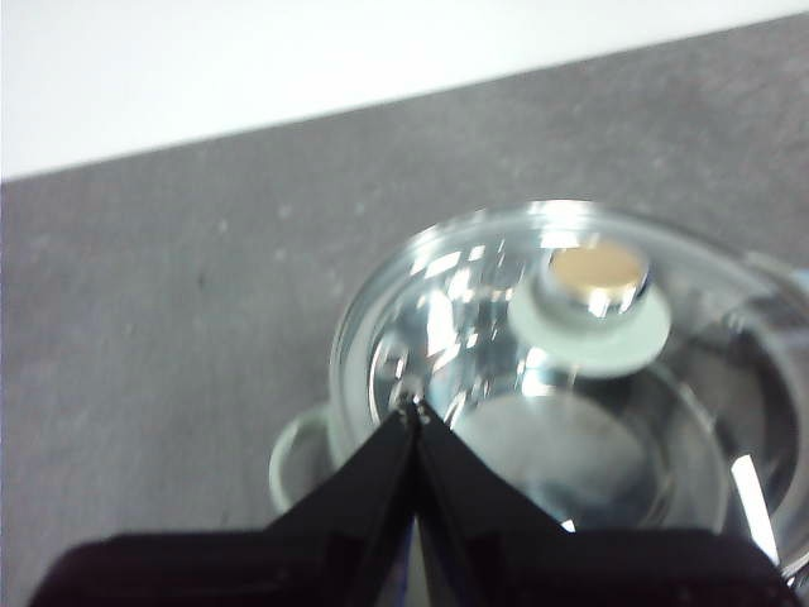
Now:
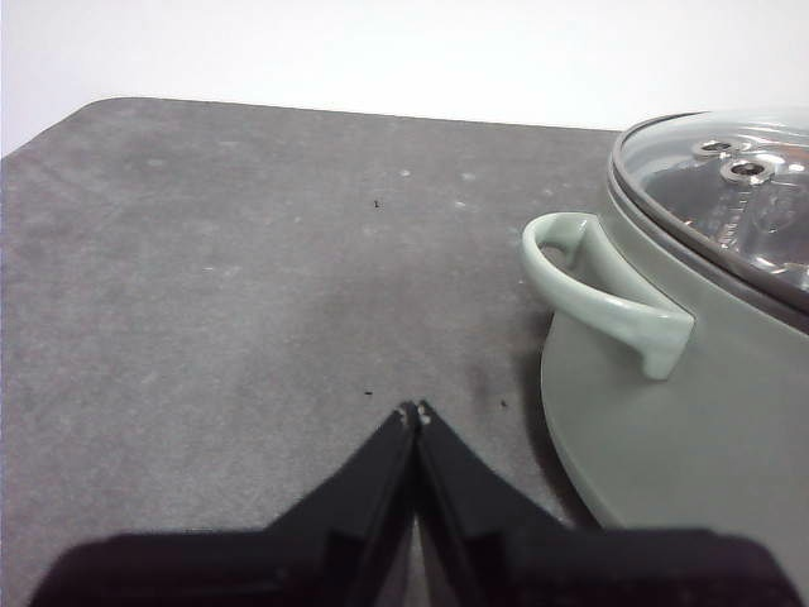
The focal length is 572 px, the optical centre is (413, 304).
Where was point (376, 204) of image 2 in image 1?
[200, 281]
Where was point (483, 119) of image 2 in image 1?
[291, 117]
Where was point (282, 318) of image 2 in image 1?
[137, 461]
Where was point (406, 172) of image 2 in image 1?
[223, 224]
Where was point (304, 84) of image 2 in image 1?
[96, 136]
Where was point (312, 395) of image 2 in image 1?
hidden
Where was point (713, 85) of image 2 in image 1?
[496, 27]
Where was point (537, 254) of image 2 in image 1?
[278, 488]
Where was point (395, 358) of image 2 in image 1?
[241, 471]
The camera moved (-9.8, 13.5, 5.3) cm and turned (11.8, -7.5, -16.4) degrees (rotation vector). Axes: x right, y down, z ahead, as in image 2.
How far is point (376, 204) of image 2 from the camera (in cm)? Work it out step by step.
Same point in image 1: (200, 281)
Lens distortion: small
Without the rotation = (200, 281) rotated by (-11.8, 7.5, 16.4) degrees = (279, 350)
Shift in y = 350 - 204 = 146 px
Pixels from centre = 350 - 304 = 46 px
Depth = (focal length * move down - pixels from centre * move ahead) / shift = (572 * 13.5 - 46 * 5.3) / 146 = (7722 - 243.8) / 146 = 7478.2 / 146 = 51.2 cm
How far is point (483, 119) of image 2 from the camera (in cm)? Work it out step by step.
Same point in image 1: (291, 117)
Lens distortion: small
Without the rotation = (291, 117) rotated by (-11.8, 7.5, 16.4) degrees = (408, 227)
Shift in y = 227 - 119 = 108 px
Pixels from centre = 227 - 304 = -77 px
Depth = (focal length * move down - pixels from centre * move ahead) / shift = (572 * 13.5 - (-77) * 5.3) / 108 = (7722 - (-408.1)) / 108 = 8130.1 / 108 = 75.3 cm
